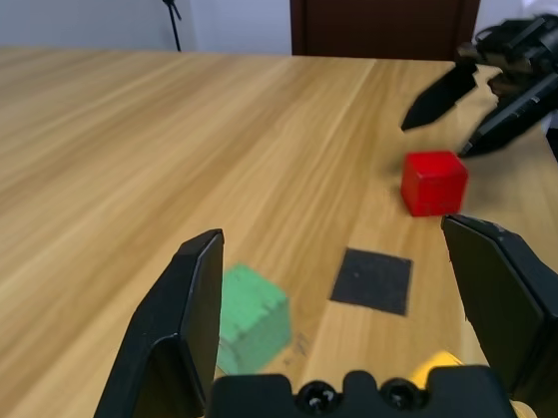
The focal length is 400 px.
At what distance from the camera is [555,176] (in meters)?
0.367

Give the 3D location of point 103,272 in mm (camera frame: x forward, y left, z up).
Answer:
(278, 124, -45)

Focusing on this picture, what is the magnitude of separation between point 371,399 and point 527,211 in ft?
1.076

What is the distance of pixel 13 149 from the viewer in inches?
17.77

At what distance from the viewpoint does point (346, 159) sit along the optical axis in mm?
408

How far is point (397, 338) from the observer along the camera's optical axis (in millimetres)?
224

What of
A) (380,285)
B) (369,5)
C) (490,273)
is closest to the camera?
(490,273)

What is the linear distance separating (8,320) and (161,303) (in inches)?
8.61

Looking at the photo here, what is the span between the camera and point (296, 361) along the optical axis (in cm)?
21.3

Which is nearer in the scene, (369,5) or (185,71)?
(185,71)

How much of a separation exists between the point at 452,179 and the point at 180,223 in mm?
220

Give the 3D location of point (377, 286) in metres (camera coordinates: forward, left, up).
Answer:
(0.259, -0.065, -0.052)

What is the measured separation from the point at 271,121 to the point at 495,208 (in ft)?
0.909

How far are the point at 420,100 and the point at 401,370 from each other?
222mm

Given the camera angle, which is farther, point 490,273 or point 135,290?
point 135,290

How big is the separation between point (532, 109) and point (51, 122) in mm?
531

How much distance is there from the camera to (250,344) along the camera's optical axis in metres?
0.195

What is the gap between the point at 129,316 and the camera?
0.799ft

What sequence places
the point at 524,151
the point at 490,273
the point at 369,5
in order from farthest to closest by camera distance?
the point at 369,5
the point at 524,151
the point at 490,273

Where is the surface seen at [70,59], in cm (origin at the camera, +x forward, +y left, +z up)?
(76.7, 40.1, 28.8)

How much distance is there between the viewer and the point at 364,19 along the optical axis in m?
1.810

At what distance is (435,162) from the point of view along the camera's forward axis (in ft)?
1.042

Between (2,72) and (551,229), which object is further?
(2,72)
